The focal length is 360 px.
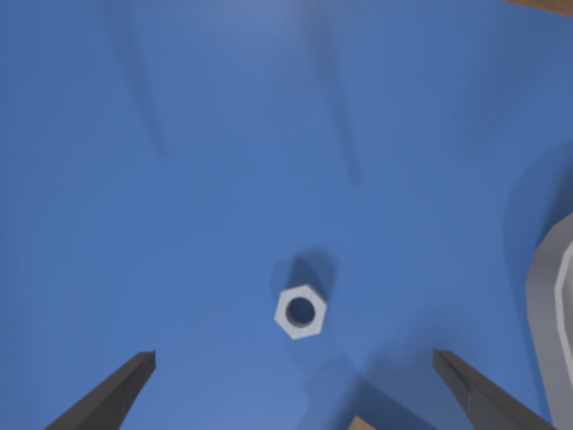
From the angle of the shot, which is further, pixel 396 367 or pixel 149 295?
pixel 149 295

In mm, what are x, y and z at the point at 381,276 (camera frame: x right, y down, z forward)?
(53, 34, 203)

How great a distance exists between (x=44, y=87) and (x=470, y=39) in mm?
281

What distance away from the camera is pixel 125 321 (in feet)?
0.735

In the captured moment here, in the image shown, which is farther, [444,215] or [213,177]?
[213,177]

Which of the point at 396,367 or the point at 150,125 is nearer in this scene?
the point at 396,367

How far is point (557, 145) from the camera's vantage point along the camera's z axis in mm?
195

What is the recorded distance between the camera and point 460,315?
0.194 metres

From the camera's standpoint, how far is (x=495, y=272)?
193 mm

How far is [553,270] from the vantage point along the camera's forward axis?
0.169 meters

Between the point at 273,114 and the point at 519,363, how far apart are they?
0.634 ft

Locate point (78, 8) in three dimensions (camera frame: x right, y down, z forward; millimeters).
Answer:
(-147, -147, 255)

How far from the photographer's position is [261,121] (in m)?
0.224

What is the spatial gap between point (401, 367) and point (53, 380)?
214 millimetres

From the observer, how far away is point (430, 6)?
0.215m

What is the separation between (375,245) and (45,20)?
0.916 feet

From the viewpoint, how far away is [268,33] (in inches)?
9.05
